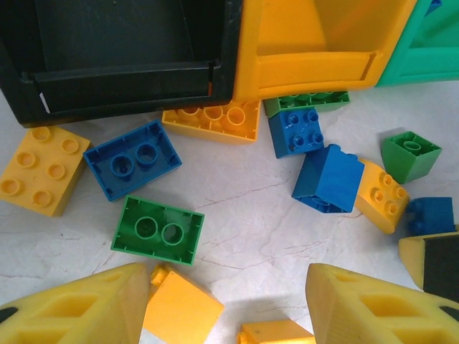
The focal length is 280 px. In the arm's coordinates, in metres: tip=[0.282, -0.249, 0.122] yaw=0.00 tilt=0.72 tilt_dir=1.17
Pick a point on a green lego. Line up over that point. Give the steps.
Green lego: at (156, 231)
Where the gripper would land: (182, 257)
Error right in the image: about -0.016 m
Error up in the image: about 0.016 m
Image right, in the arm's axes = (cos(yaw), sin(yaw)) = (cos(0.00), sin(0.00)) = (1.000, 0.000)
Image up, in the arm's axes = (-sin(yaw), cos(yaw)) = (0.000, 1.000)
Move = error right * image right + error up * image up = -0.016 * (1.000, 0.000) + 0.016 * (0.000, 1.000) = (-0.016, 0.016) m
Target = tip + move = (0.282, -0.249) + (-0.016, 0.016) = (0.266, -0.233) m
Length of the move = sqrt((-0.016)^2 + 0.016^2) = 0.023 m
Lined up already (within 0.02 m)? 0.023 >= 0.02, so no
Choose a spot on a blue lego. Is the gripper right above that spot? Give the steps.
Blue lego: at (128, 161)
Where the gripper would land: (182, 257)
Error right in the image: about -0.034 m
Error up in the image: about 0.057 m
Image right, in the arm's axes = (cos(yaw), sin(yaw)) = (cos(0.00), sin(0.00)) = (1.000, 0.000)
Image up, in the arm's axes = (-sin(yaw), cos(yaw)) = (0.000, 1.000)
Move = error right * image right + error up * image up = -0.034 * (1.000, 0.000) + 0.057 * (0.000, 1.000) = (-0.034, 0.057) m
Target = tip + move = (0.282, -0.249) + (-0.034, 0.057) = (0.248, -0.192) m
Length of the move = sqrt((-0.034)^2 + 0.057^2) = 0.066 m
Lined up (within 0.02 m)? 0.066 >= 0.02, so no
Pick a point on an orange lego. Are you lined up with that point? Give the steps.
Orange lego: at (40, 177)
Where the gripper would land: (182, 257)
Error right in the image: about -0.080 m
Error up in the image: about 0.045 m
Image right, in the arm's axes = (cos(yaw), sin(yaw)) = (cos(0.00), sin(0.00)) = (1.000, 0.000)
Image up, in the arm's axes = (-sin(yaw), cos(yaw)) = (0.000, 1.000)
Move = error right * image right + error up * image up = -0.080 * (1.000, 0.000) + 0.045 * (0.000, 1.000) = (-0.080, 0.045) m
Target = tip + move = (0.282, -0.249) + (-0.080, 0.045) = (0.202, -0.204) m
Length of the move = sqrt((-0.080)^2 + 0.045^2) = 0.092 m
Lined up (within 0.02 m)? 0.092 >= 0.02, so no
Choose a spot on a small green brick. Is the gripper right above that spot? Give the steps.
Small green brick: at (410, 157)
Where the gripper would land: (182, 257)
Error right in the image: about 0.179 m
Error up in the image: about 0.072 m
Image right, in the arm's axes = (cos(yaw), sin(yaw)) = (cos(0.00), sin(0.00)) = (1.000, 0.000)
Image up, in the arm's axes = (-sin(yaw), cos(yaw)) = (0.000, 1.000)
Move = error right * image right + error up * image up = 0.179 * (1.000, 0.000) + 0.072 * (0.000, 1.000) = (0.179, 0.072) m
Target = tip + move = (0.282, -0.249) + (0.179, 0.072) = (0.461, -0.177) m
Length of the move = sqrt(0.179^2 + 0.072^2) = 0.193 m
Lined up (within 0.02 m)? 0.193 >= 0.02, so no
